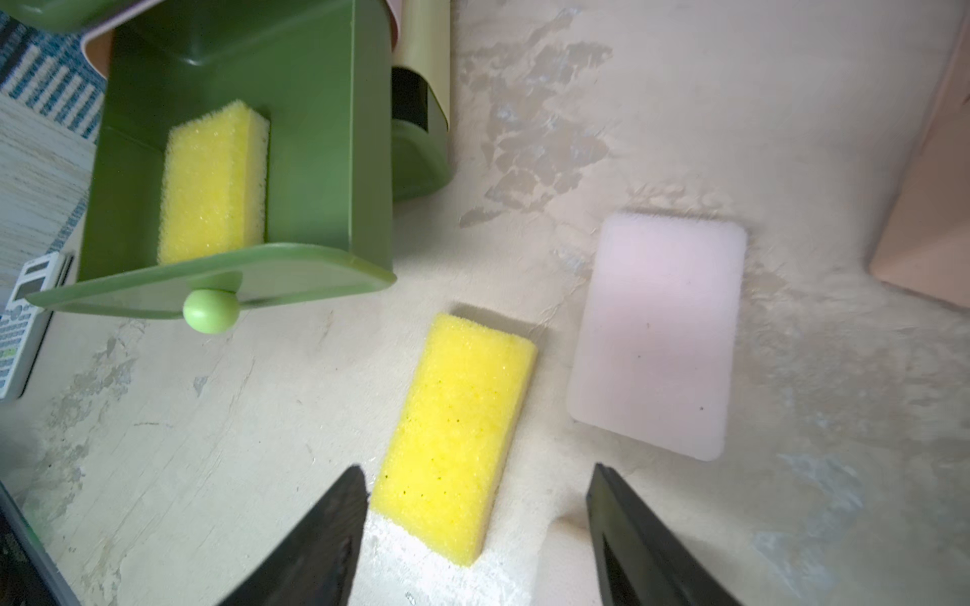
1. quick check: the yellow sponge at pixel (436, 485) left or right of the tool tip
Left.
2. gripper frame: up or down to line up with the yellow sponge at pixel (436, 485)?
Down.
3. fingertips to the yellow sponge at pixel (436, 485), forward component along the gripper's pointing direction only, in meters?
0.066 meters.
